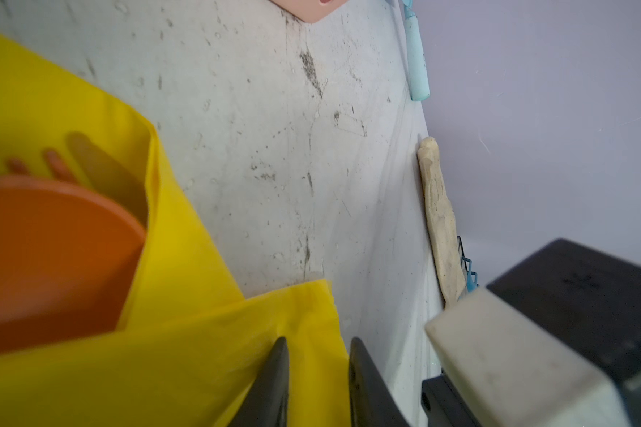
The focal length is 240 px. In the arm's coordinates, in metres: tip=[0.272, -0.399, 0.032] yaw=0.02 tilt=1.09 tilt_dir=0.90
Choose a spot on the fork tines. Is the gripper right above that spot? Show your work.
Fork tines: pixel (55, 167)
Spot straight below the gripper: (281, 347)
Error right in the picture ≈ -0.080 m
Error up in the picture ≈ 0.048 m
Picture right, in the arm's axes = (cos(yaw), sin(yaw)) = (cos(0.02), sin(0.02)) = (1.000, 0.020)
Picture up, in the arm's axes = (-sin(yaw), cos(yaw)) = (-0.020, 1.000)
Move = error right · picture right + error up · picture up = -0.080 · (1.000, 0.020) + 0.048 · (-0.020, 1.000) = (-0.081, 0.046) m
New position = tip + move = (0.272, -0.399) + (-0.081, 0.046) = (0.191, -0.353) m
Distance to move = √((-0.081)² + 0.046²) = 0.093 m
Lined up (within 0.02 m)? 0.093 ≥ 0.02, so no
